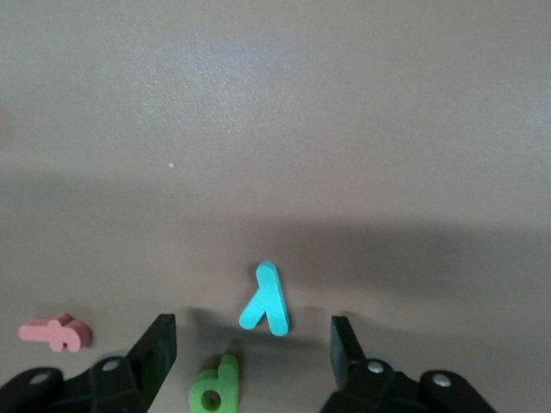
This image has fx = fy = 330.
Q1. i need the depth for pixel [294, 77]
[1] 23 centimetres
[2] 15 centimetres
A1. [2] 15 centimetres

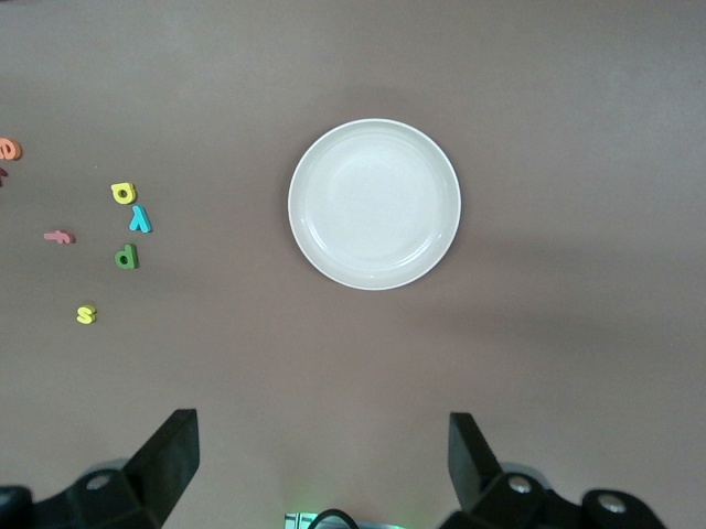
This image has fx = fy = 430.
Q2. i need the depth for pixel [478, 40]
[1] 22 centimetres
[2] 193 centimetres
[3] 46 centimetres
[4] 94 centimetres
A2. [3] 46 centimetres

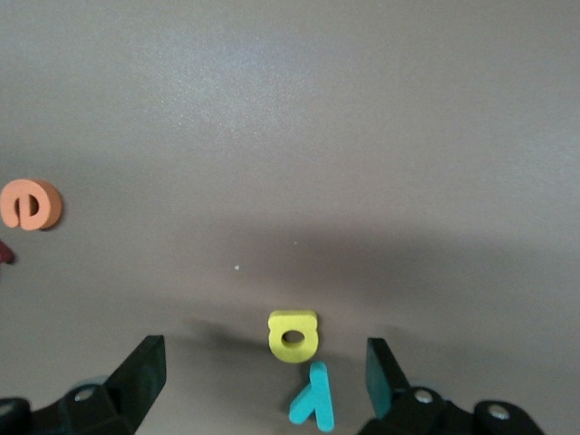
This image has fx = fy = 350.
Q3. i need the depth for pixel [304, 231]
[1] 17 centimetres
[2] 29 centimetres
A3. [1] 17 centimetres

